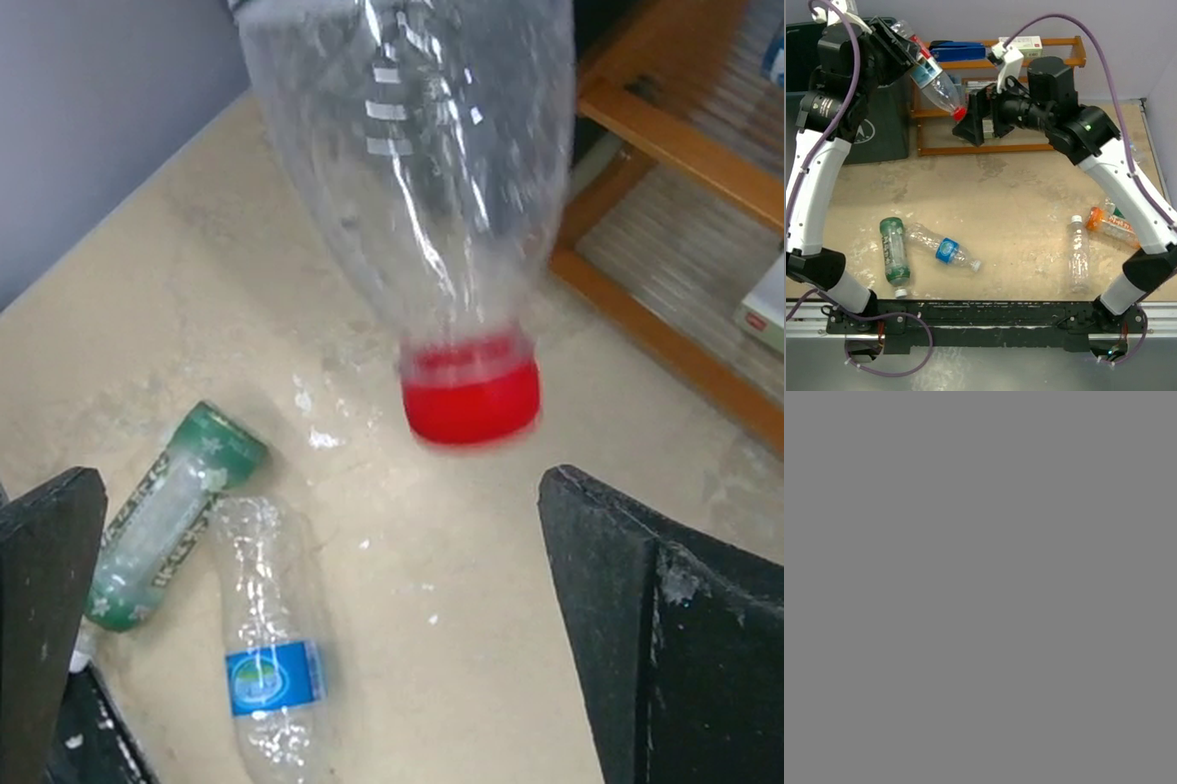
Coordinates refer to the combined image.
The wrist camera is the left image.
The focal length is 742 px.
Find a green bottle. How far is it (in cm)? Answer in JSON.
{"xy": [173, 513], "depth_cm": 53.1}
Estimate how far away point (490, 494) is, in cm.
52.0
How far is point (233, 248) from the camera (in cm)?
65.6
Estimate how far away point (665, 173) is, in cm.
54.7
